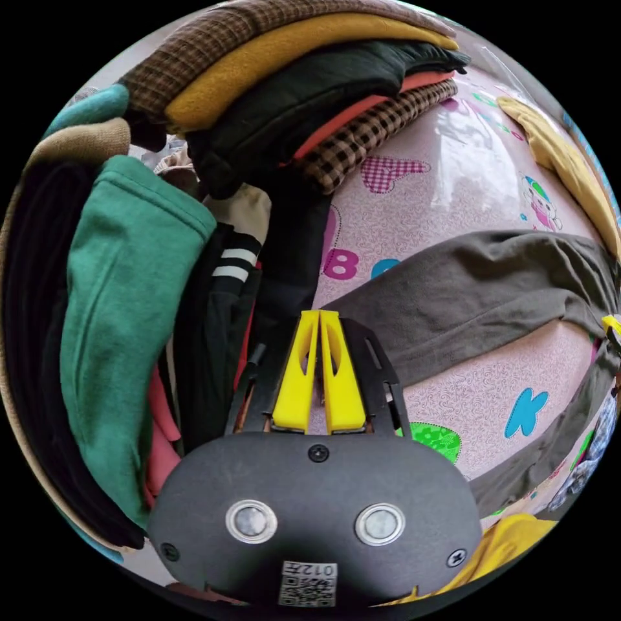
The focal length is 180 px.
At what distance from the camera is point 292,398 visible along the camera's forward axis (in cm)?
6.9

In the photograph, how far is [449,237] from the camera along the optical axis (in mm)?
178

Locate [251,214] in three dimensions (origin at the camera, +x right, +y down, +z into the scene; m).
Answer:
(-0.074, -0.124, 0.197)

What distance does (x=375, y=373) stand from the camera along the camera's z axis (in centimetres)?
7.9

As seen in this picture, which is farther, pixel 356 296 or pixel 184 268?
pixel 356 296

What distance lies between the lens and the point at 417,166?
0.639 ft

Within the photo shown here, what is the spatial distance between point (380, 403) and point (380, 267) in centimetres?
18.1

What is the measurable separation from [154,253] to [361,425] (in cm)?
13.6

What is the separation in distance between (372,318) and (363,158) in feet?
0.751

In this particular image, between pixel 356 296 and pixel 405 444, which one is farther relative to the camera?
pixel 356 296

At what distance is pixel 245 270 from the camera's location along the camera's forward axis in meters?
0.173

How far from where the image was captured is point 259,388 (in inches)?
2.82

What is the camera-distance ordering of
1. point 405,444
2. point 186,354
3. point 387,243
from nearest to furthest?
point 405,444 < point 186,354 < point 387,243

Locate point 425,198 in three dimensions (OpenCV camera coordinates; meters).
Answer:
(0.156, -0.161, 0.190)

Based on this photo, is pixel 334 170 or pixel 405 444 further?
pixel 334 170

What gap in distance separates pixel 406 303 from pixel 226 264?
198 millimetres

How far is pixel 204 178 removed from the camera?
0.120m

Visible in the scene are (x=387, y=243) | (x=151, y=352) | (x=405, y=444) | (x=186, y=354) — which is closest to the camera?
(x=405, y=444)

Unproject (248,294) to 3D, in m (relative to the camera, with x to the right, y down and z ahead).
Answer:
(-0.068, -0.022, 0.187)

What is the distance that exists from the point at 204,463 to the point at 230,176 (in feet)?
0.628

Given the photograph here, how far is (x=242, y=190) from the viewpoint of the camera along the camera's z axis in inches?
7.47

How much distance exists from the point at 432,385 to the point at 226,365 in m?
0.229

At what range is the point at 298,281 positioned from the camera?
217 millimetres
